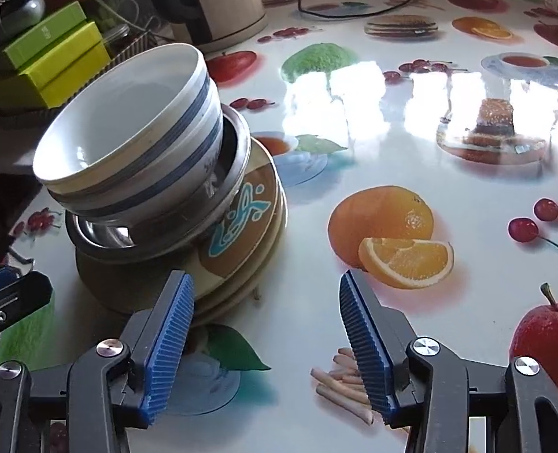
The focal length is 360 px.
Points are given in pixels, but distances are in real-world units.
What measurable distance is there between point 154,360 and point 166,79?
0.542ft

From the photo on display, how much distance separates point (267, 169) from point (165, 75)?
0.279 ft

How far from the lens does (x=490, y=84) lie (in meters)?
0.26

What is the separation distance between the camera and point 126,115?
194 millimetres

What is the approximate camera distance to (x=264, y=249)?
193mm

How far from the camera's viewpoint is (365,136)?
0.860 ft

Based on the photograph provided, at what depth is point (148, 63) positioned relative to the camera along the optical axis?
19.3cm

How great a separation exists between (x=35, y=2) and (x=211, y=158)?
0.52 metres

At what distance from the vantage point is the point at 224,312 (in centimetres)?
18.9

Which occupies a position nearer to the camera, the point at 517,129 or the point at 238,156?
the point at 238,156

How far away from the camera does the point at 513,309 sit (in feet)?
0.51

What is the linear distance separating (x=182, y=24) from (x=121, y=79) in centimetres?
28.8

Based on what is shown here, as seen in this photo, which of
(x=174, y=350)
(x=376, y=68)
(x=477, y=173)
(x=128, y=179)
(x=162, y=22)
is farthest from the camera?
(x=162, y=22)

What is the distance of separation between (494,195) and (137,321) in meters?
0.21

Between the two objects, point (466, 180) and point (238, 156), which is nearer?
point (238, 156)

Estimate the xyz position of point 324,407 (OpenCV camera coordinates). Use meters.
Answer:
(0.022, 0.088, 0.156)

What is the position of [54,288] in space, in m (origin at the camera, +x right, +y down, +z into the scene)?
(-0.182, 0.056, 0.247)

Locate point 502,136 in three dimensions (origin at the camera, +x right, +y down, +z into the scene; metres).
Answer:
(0.171, -0.063, 0.225)

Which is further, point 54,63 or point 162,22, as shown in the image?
point 162,22

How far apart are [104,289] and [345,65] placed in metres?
0.30

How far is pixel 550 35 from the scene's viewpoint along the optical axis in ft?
0.96

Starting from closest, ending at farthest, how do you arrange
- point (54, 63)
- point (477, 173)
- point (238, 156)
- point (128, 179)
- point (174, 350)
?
point (174, 350) < point (128, 179) < point (238, 156) < point (477, 173) < point (54, 63)

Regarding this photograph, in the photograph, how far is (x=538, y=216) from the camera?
0.589ft
